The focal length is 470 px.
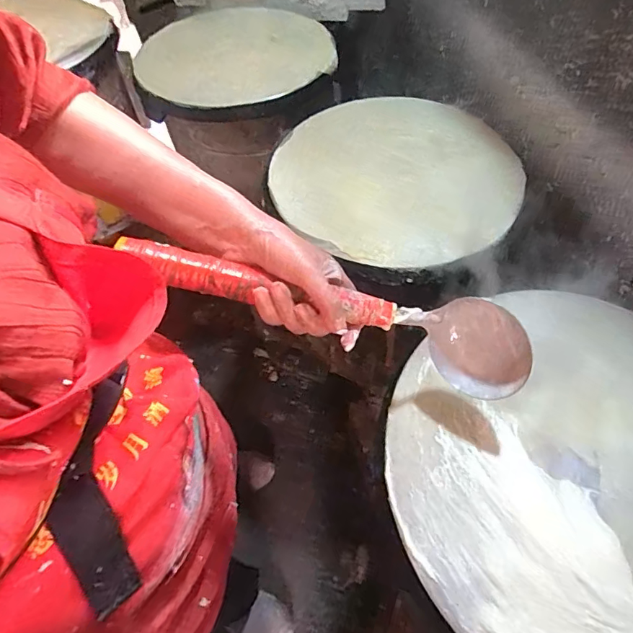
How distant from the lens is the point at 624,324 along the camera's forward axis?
52.7 centimetres

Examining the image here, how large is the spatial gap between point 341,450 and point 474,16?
1153 mm

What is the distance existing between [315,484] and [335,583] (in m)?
0.229

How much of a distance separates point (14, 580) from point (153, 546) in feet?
0.340

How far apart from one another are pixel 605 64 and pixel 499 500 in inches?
25.48

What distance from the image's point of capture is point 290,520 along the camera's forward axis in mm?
1284

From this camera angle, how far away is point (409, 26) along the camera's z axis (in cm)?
113.7

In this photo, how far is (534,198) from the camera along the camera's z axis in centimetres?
86.2

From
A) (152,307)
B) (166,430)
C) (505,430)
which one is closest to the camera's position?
(152,307)

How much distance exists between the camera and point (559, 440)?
18.01 inches

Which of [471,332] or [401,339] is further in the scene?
[401,339]

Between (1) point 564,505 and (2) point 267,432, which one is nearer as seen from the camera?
(1) point 564,505

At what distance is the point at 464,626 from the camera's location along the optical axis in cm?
39.7

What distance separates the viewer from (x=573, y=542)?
41.2cm

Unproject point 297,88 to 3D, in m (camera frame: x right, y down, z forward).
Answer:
(-0.034, -0.425, 0.832)

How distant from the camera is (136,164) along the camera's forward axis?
376mm

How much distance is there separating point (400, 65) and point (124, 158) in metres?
1.130

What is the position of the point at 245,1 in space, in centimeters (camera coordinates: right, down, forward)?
(-16.8, -75.4, 106.0)

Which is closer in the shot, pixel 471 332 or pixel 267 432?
pixel 471 332

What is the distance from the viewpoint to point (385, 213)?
0.634 metres

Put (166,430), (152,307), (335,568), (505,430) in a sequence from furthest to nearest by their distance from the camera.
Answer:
(335,568) > (505,430) > (166,430) > (152,307)

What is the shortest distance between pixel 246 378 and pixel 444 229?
3.430ft

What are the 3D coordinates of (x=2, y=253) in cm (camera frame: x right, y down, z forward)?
(-13.2, -2.9, 21.5)
